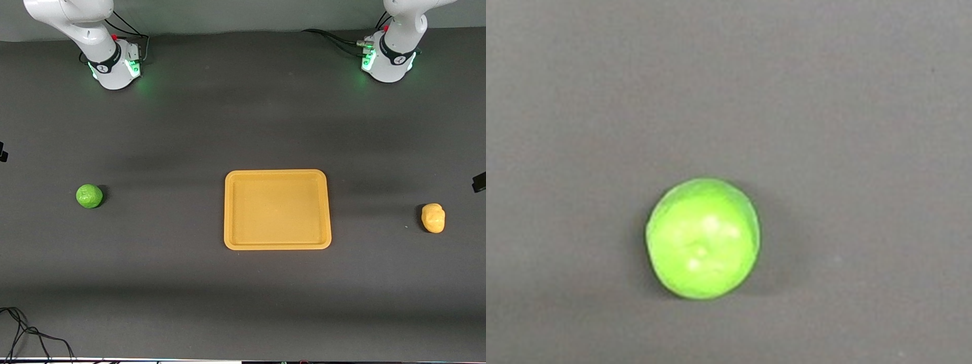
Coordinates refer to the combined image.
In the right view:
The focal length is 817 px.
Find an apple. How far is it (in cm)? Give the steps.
Pixel: (704, 240)
Endpoints: (702, 179), (702, 300)
Apparent size = 300 - 179 = 121 px
Real size ~ 7.8 cm
Distance = focal length * real size / apparent size = 817 * 7.8 / 121 = 52.7 cm
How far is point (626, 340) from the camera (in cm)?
59.6
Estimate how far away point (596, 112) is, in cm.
56.0
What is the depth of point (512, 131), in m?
0.563
